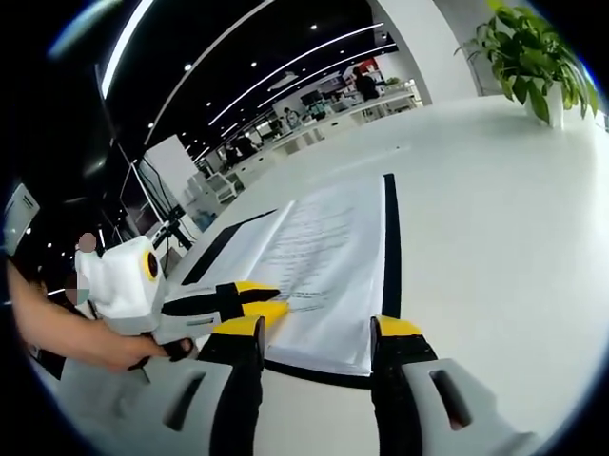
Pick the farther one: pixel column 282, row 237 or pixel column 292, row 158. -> pixel column 292, row 158
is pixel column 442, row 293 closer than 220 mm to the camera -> yep
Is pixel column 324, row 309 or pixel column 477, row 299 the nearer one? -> pixel column 477, row 299
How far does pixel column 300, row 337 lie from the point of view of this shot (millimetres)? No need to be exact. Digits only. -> 152
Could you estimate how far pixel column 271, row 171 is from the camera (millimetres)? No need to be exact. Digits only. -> 950
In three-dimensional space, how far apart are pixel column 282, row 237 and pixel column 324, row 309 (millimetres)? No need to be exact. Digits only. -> 169
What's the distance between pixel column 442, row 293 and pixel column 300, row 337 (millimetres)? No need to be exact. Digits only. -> 123
